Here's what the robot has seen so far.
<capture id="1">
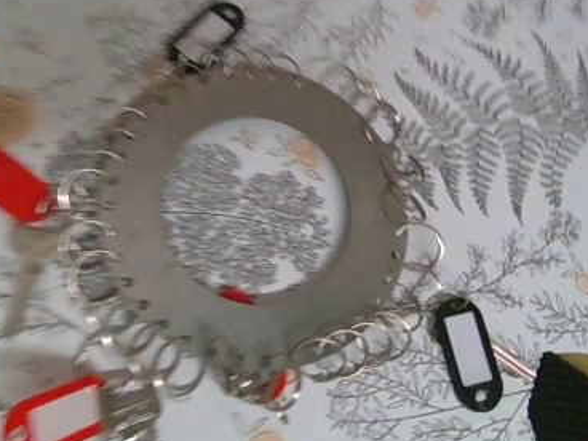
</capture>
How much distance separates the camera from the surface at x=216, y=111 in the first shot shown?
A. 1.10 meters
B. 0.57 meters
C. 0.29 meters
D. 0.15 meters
C. 0.29 meters

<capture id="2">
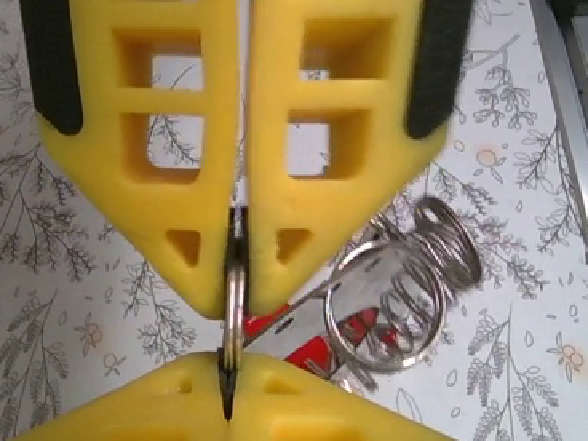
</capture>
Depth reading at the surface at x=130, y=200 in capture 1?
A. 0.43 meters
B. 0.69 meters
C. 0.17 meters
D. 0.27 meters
D. 0.27 meters

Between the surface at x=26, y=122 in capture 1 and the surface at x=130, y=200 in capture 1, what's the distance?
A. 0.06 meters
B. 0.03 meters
A. 0.06 meters

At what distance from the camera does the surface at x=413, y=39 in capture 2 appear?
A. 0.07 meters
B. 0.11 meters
A. 0.07 meters

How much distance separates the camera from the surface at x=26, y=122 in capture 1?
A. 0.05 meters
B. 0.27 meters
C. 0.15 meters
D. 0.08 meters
B. 0.27 meters

